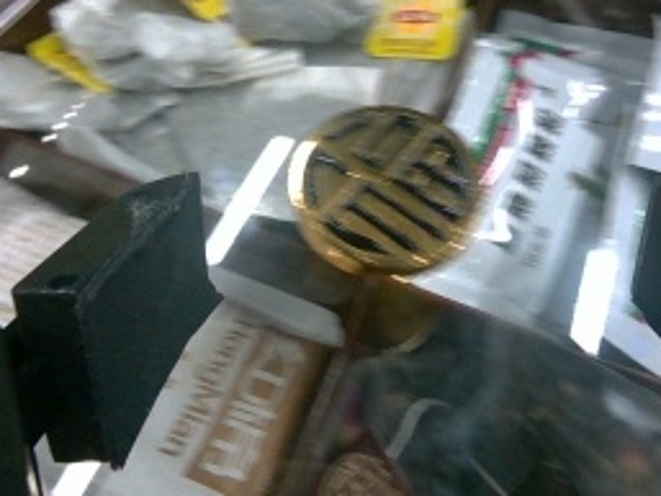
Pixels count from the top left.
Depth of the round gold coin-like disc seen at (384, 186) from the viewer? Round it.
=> Somewhere near 9 centimetres.
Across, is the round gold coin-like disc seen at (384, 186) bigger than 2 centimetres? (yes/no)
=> Yes.
